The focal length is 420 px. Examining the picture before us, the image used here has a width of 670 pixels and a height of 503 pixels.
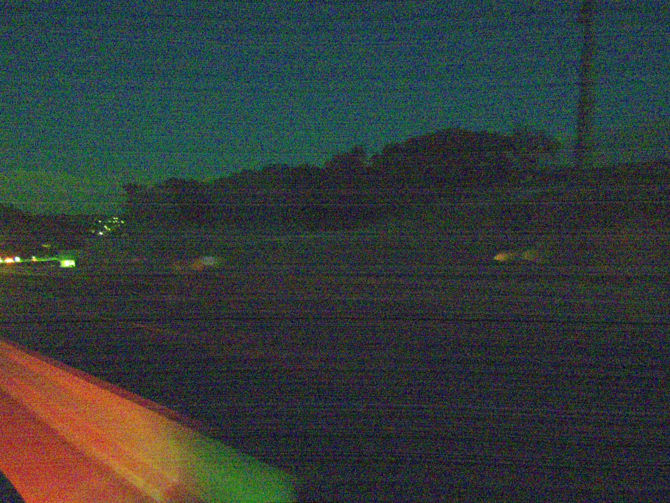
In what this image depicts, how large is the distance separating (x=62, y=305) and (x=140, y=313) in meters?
4.07

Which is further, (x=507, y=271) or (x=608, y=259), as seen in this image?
(x=507, y=271)

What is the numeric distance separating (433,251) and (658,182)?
34.6 metres

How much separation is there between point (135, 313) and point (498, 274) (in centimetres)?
5892

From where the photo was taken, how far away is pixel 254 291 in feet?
40.4

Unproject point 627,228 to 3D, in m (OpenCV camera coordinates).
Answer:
(41.58, -3.25, 62.46)

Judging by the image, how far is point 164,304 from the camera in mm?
13505

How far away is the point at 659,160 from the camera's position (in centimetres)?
8377

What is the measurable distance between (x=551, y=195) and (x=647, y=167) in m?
15.3

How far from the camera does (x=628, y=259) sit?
55158 millimetres

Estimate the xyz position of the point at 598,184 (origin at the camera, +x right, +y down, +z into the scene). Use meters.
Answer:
(44.01, -10.92, 73.12)

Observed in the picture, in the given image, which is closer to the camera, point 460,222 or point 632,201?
point 632,201

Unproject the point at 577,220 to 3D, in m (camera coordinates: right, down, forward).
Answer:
(37.92, -4.77, 68.18)

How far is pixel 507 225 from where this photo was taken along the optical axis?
74.5 m

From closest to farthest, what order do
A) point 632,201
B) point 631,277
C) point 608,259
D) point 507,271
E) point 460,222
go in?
point 631,277
point 608,259
point 507,271
point 632,201
point 460,222

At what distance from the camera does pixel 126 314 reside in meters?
11.0

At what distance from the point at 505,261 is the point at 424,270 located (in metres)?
12.3

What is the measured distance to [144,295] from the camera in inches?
637

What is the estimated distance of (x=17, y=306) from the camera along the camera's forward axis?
12839mm

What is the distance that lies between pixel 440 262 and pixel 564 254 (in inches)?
692

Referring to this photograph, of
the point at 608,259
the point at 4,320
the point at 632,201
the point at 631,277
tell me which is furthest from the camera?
the point at 632,201

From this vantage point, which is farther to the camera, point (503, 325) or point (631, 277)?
point (631, 277)

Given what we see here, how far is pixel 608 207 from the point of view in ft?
221
